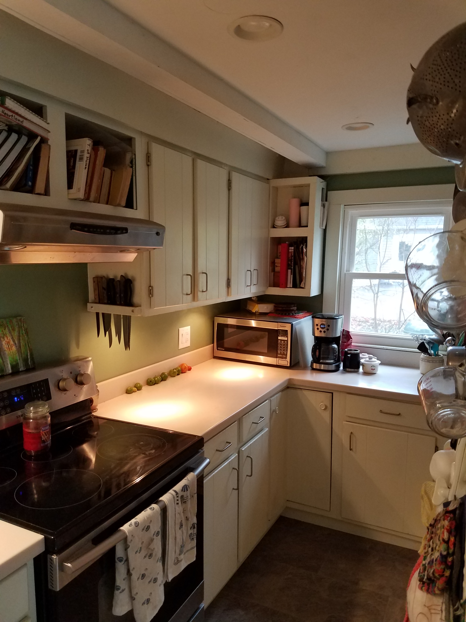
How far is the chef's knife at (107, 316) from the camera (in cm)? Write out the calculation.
Edges: (105, 277), (109, 346)
Actual size parallel to the image plane ≈ 31.9 cm
Size in pixels = sqrt((109 - 105)^2 + (346 - 277)^2) = 69 px
Focal length ≈ 470 px
Depth = focal length * actual size / size in pixels = 470 * 31.9 / 69 = 217.3 cm
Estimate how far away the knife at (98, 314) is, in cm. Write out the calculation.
Edges: (96, 277), (99, 337)
Actual size parallel to the image plane ≈ 27.0 cm
Size in pixels = sqrt((99 - 96)^2 + (337 - 277)^2) = 60 px
Depth = focal length * actual size / size in pixels = 470 * 27.0 / 60 = 211.5 cm
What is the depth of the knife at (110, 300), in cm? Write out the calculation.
Edges: (111, 278), (109, 346)
Actual size parallel to the image plane ≈ 30.3 cm
Size in pixels = sqrt((111 - 109)^2 + (346 - 278)^2) = 68 px
Depth = focal length * actual size / size in pixels = 470 * 30.3 / 68 = 209.4 cm
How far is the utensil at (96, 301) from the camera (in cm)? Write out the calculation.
Edges: (95, 276), (99, 336)
Actual size parallel to the image plane ≈ 27.2 cm
Size in pixels = sqrt((99 - 95)^2 + (336 - 276)^2) = 60 px
Depth = focal length * actual size / size in pixels = 470 * 27.2 / 60 = 213.1 cm
